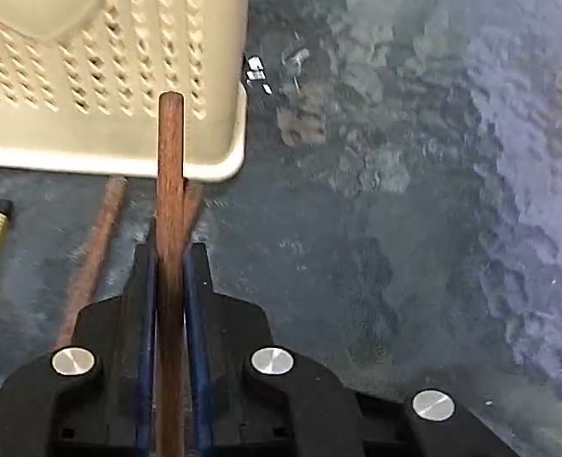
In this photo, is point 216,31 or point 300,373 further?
point 216,31

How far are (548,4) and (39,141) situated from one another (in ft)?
1.27

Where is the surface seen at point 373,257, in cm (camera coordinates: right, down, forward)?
(4.1, 1.3, 22.9)

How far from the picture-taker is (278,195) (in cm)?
24.1

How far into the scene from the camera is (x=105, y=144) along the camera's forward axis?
0.714 ft

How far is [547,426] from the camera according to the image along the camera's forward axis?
19.3 centimetres

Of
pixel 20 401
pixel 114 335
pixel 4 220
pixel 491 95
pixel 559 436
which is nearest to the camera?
pixel 20 401

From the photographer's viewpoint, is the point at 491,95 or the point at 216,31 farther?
the point at 491,95

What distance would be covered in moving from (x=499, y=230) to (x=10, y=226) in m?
0.23

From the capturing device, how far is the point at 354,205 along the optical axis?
0.24 metres

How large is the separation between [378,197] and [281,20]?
141 mm

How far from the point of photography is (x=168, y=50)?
0.557 ft

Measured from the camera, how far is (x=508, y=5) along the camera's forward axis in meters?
0.35

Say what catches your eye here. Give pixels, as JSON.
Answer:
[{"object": "brown chopstick", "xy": [169, 170]}]

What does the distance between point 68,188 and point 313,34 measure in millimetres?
175

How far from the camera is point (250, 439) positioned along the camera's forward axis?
7.4 centimetres

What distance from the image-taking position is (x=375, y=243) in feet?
0.77

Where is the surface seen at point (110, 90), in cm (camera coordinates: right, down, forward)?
(-6.4, -5.2, 18.7)
